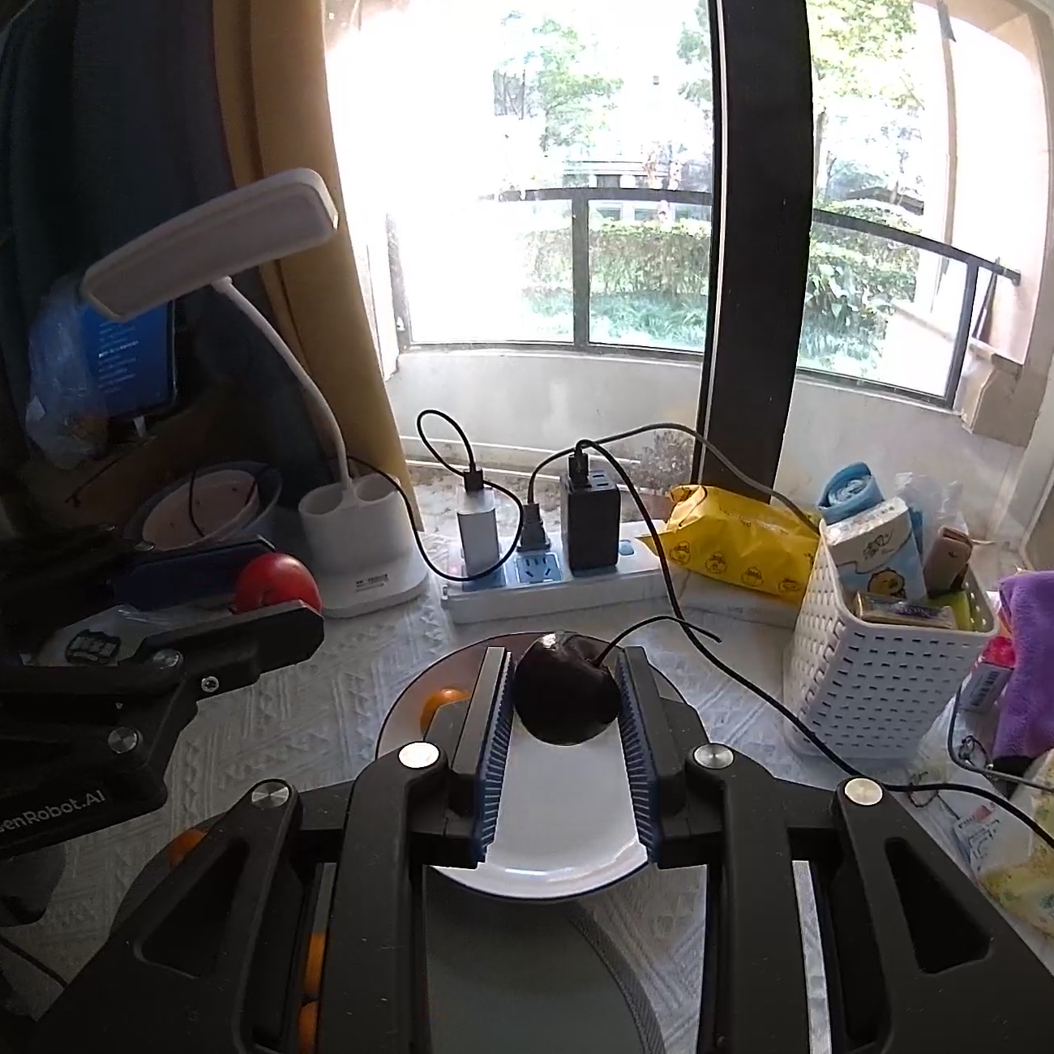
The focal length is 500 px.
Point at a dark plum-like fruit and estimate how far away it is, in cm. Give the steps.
Location: (567, 688)
Endpoints: (540, 637), (585, 742)
Apparent size = sqrt((585 - 540)^2 + (742 - 637)^2) = 114 px
Real size: about 2.7 cm
Distance from the camera = focal length * real size / apparent size = 500 * 2.7 / 114 = 11.8 cm
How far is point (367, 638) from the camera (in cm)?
35.5
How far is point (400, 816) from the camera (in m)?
0.064
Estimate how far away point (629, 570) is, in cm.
37.8
